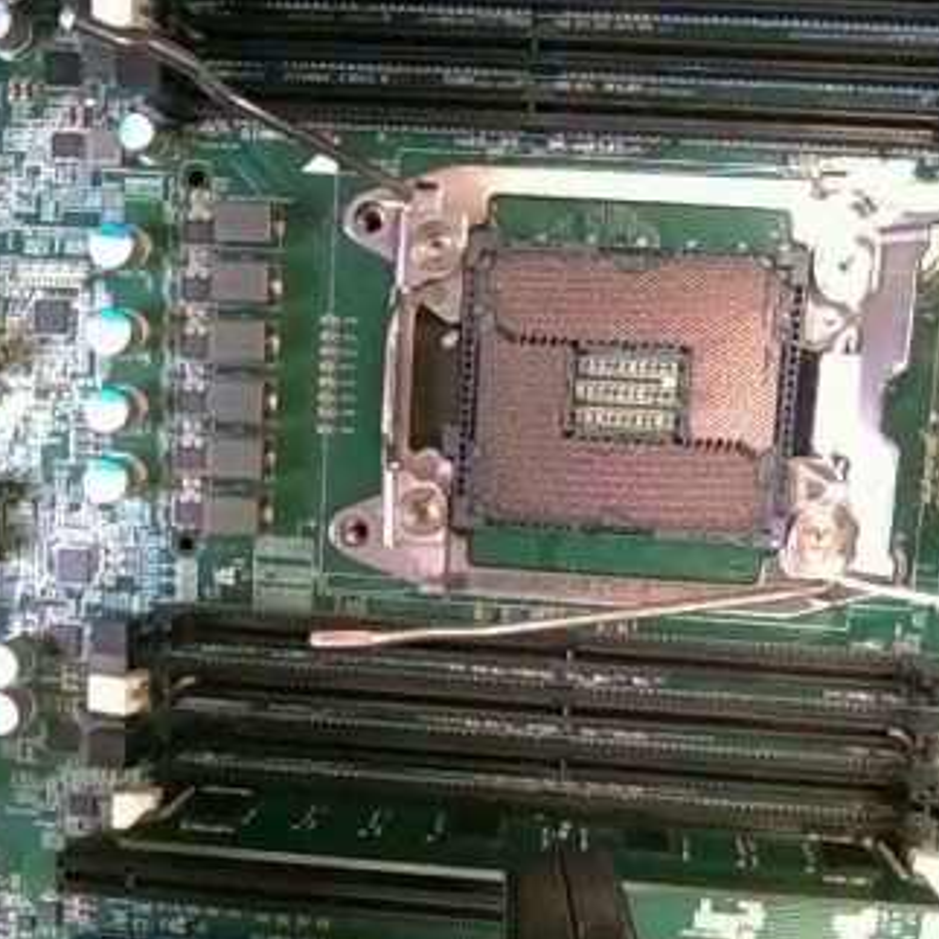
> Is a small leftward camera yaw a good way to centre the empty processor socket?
No
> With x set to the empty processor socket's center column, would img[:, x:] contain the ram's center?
No
